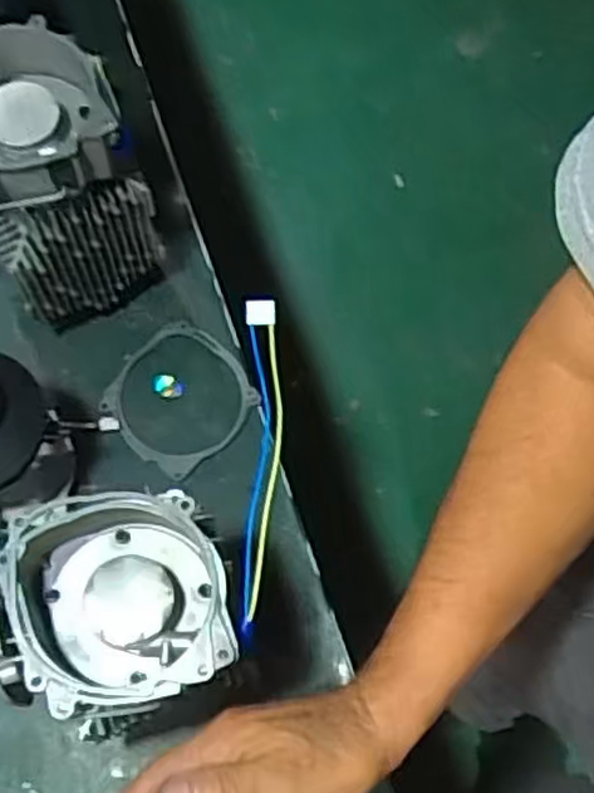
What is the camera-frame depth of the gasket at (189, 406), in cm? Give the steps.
Edges: (128, 446), (234, 353)
Physical size parallel to the image plane: about 11.9 cm
Size in the image = sqrt((234 - 128)^2 + (446 - 353)^2) = 141 px
Focal length: about 850 px
Depth = focal length * physical size / size in the image = 850 * 11.9 / 141 = 71.7 cm
